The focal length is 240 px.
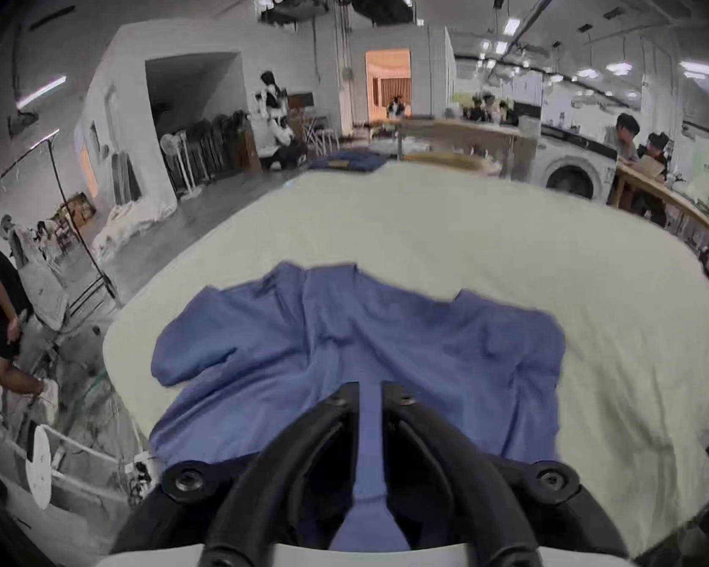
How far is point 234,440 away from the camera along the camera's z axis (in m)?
0.184

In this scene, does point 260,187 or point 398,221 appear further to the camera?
point 260,187

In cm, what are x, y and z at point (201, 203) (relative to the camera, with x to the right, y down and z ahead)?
(-200.6, -102.2, 264.0)

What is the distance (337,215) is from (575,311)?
49.5 cm

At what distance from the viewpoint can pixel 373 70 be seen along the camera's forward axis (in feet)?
14.356

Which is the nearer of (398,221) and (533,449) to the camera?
(533,449)

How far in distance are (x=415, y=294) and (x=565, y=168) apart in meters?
1.439

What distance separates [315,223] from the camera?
50.1 cm

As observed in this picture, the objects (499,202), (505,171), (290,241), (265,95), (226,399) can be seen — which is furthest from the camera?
(265,95)

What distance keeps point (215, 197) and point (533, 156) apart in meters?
3.398

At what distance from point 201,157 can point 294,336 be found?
4.593 metres

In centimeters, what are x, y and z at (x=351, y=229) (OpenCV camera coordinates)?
(-0.7, -10.6, 46.9)

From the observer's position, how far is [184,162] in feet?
8.995

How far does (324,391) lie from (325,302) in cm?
11.7

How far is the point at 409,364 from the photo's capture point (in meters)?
0.233

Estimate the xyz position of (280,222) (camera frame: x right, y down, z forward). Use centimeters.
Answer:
(-16.8, -13.6, 51.9)

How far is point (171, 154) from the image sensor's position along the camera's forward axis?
97.37 inches

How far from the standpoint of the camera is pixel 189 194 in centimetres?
296.0

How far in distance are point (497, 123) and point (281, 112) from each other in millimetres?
2813

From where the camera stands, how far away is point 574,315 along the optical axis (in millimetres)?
258

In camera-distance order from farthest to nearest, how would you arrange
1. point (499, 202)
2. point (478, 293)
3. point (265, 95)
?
1. point (265, 95)
2. point (499, 202)
3. point (478, 293)

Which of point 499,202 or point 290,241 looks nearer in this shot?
point 290,241

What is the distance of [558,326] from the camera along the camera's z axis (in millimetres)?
247
